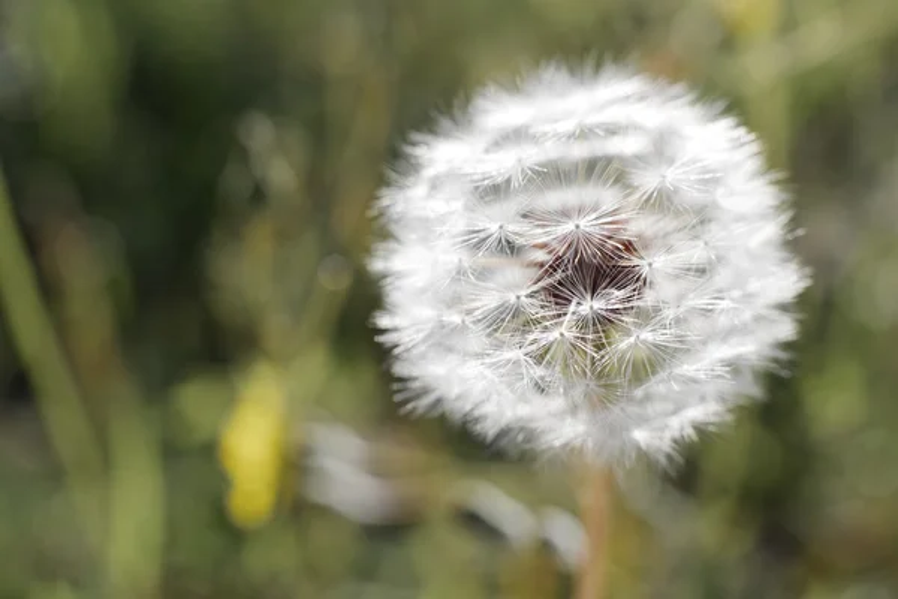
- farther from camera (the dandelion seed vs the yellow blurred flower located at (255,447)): The yellow blurred flower
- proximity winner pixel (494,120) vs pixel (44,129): Pixel (494,120)
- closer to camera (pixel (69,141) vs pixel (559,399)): Pixel (559,399)
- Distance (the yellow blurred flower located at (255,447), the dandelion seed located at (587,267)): 2.3 inches
